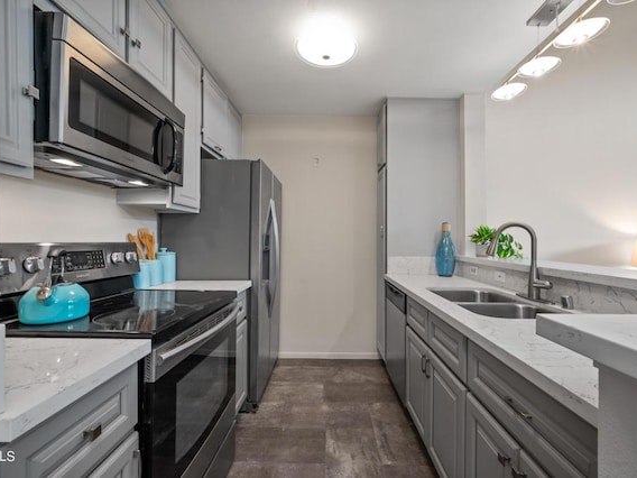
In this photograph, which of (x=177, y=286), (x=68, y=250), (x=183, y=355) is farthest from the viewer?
(x=177, y=286)

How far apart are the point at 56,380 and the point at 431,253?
8.42 ft

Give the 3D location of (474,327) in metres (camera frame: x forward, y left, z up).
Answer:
(1.09, -0.56, -0.31)

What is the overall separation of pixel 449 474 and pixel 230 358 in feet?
3.69

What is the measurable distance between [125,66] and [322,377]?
2527mm

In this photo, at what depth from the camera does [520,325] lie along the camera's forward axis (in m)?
1.09

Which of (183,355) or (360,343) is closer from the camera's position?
(183,355)

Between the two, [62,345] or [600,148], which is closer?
[62,345]

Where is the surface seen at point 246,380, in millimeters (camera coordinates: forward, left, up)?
(2121, 490, -967)

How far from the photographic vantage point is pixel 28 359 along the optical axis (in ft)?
2.59

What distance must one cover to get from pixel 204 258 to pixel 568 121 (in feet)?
10.7

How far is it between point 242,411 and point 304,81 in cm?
253

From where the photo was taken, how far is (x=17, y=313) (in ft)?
3.66

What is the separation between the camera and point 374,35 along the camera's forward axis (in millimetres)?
1903

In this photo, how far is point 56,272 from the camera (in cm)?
130

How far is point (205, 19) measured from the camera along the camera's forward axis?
5.93 feet

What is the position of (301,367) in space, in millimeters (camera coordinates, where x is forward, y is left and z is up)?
(2927, 160, -1214)

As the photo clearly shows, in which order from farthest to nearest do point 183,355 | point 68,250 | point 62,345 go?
1. point 68,250
2. point 183,355
3. point 62,345

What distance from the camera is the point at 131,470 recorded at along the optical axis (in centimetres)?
88

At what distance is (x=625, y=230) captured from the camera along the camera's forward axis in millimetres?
2613

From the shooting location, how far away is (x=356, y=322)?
314cm

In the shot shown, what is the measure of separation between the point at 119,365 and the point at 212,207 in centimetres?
148

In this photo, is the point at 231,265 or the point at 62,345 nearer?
the point at 62,345
